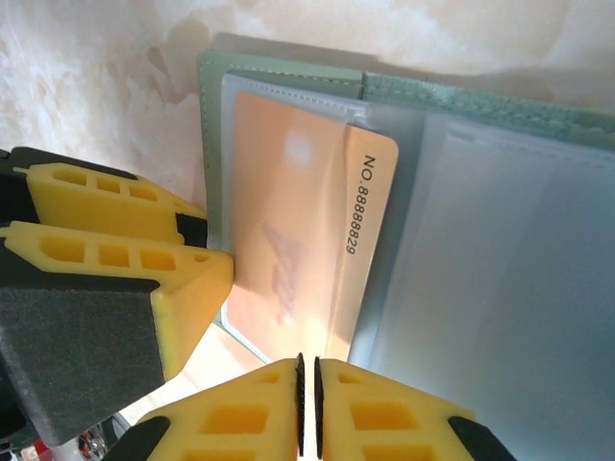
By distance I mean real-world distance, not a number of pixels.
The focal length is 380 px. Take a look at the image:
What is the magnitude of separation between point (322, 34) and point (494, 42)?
0.136ft

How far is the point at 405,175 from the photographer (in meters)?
0.086

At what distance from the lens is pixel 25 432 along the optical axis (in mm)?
105

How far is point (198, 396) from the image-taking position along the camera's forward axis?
0.232 feet

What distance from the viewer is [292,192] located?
10.4 centimetres

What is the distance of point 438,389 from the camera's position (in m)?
0.100

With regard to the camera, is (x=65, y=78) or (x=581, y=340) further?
(x=65, y=78)

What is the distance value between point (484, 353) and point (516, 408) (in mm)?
14

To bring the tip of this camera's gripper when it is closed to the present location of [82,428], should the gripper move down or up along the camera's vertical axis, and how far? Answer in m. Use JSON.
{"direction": "down", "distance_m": 0.020}

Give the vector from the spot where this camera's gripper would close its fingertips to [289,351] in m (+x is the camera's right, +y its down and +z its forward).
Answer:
(-0.007, 0.003, 0.032)

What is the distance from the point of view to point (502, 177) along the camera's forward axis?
0.250 feet

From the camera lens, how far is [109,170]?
0.141 m

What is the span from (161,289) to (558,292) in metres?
0.091

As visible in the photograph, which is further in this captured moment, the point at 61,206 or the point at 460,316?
the point at 61,206

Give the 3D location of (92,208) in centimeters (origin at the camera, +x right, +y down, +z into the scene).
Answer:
(-7.1, -0.9, 12.4)

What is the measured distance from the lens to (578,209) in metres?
0.070

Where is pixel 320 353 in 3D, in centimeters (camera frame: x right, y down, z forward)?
(0.4, 3.6, 11.5)

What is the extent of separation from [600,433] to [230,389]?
76mm

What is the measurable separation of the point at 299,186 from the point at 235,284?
5.2cm

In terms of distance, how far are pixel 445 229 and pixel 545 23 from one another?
1.67 inches

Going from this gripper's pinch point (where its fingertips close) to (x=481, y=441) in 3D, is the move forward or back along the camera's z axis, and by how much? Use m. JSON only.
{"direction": "back", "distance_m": 0.037}

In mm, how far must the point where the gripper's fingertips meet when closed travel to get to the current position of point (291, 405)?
26

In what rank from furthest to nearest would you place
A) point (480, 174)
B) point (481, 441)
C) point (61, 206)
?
point (61, 206) → point (480, 174) → point (481, 441)

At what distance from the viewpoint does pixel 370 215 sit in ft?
0.293

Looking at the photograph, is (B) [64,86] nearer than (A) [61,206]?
No

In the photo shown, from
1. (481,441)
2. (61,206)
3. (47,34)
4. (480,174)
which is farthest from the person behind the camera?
(47,34)

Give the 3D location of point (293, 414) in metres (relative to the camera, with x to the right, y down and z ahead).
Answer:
(-0.003, 0.033, 0.069)
